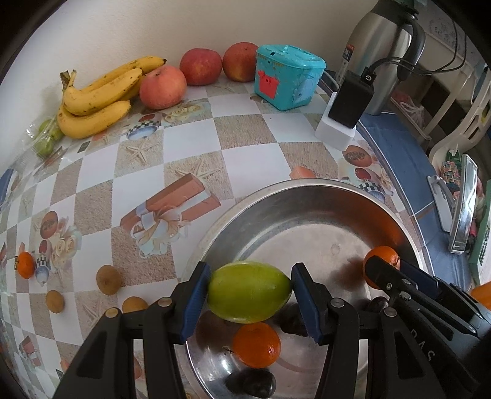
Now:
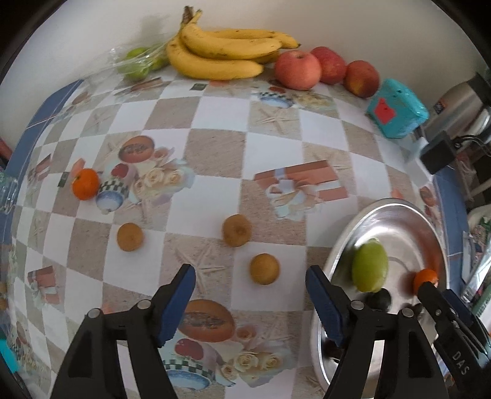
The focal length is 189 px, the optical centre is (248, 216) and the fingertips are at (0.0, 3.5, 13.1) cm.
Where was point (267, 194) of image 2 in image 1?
[131, 235]
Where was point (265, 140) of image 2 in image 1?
[129, 180]
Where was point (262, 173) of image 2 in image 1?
[126, 216]
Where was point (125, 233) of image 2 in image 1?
[48, 300]
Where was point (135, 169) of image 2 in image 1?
[50, 243]
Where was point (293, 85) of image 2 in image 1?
[159, 106]
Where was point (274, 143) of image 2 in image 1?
[136, 179]
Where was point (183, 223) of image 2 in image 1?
[82, 282]
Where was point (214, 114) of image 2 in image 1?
[91, 171]
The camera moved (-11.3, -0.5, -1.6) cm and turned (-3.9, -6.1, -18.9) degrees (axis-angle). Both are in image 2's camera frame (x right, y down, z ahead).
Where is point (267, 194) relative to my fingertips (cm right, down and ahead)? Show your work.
In image 1: (131, 235)
Lens distortion: too large to triangulate
Depth ≈ 18.5 cm
Right of the camera = (x - centre x) × depth / focal length = (267 - 248) × 18.5 / 189 = 1.9 cm
Down from the camera = (y - centre y) × depth / focal length = (194 - 216) × 18.5 / 189 = -2.2 cm
From the fingertips = (right, down, depth) - fingertips = (1.9, -2.2, 18.5) - (0.0, 3.5, 13.1) = (1.9, -5.7, 5.4) cm
Between the fingers? no
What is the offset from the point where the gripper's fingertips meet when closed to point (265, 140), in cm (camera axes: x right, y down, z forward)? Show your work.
In image 1: (129, 180)
Lens distortion: too large to triangulate
Depth ≈ 20.3 cm
Right of the camera ≈ 1.9 cm
Down from the camera ≈ -8.6 cm
From the fingertips = (right, down, depth) - fingertips = (1.9, -8.6, 20.3) - (0.0, 3.5, 13.1) = (1.9, -12.1, 7.2) cm
Between the fingers? no
